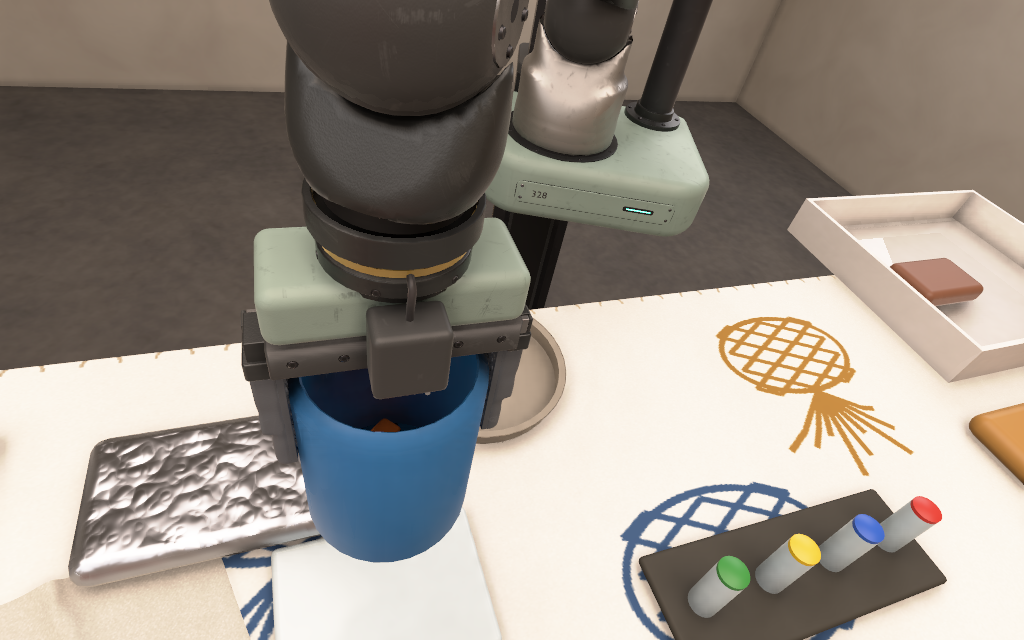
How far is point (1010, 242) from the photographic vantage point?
1.13 meters

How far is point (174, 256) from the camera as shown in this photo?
1824mm

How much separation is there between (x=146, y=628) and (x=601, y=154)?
0.71 meters

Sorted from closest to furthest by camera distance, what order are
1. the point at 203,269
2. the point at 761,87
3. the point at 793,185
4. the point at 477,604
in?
the point at 477,604 → the point at 203,269 → the point at 793,185 → the point at 761,87

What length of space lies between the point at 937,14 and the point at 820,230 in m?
2.30

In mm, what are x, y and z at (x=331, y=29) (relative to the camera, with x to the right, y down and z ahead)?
(-46, -75, 146)

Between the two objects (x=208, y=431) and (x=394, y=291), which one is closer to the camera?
(x=394, y=291)

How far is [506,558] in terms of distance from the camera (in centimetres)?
54.7

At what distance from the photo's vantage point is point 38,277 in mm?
1670

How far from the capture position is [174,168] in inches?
84.98

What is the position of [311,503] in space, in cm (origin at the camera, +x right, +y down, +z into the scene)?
(-11.8, 10.8, 33.6)

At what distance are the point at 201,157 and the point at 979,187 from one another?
3.21m

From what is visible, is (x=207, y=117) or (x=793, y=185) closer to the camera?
(x=207, y=117)

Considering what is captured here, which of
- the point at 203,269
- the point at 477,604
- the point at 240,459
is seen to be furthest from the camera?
the point at 203,269

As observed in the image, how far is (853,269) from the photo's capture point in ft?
3.17

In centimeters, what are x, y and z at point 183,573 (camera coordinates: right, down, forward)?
(-28.3, 21.8, 49.0)

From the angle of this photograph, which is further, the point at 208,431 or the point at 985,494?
the point at 985,494

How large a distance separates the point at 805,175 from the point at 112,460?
3307 mm

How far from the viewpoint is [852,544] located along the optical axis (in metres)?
0.54

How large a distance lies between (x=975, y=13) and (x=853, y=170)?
0.79m

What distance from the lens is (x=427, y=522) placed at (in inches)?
12.98

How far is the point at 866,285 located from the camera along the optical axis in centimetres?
94.6

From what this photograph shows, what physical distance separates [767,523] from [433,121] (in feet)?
1.93
